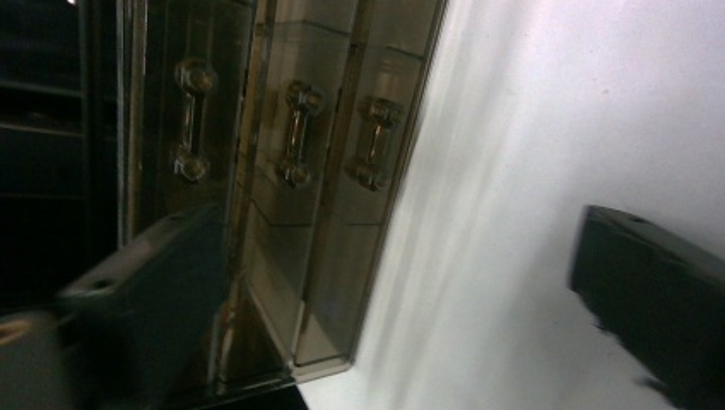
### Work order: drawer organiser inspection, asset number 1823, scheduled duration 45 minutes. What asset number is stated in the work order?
The asset number stated is 1823.

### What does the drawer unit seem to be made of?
It seems to be made of tinted transparent plastic.

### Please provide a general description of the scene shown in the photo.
A see-through, smoky-tinted unit with three handled drawers appears at an angle beside a plain white surface. Two dark gripper fingers extend into view from the left and right, and the area at the far left is very dark.

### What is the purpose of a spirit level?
A spirit level is used to check whether a surface is perfectly horizontal or vertical.

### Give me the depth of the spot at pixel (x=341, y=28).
12.4 centimeters

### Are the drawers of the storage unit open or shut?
They appear shut.

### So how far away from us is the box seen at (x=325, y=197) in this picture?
14.4 centimeters

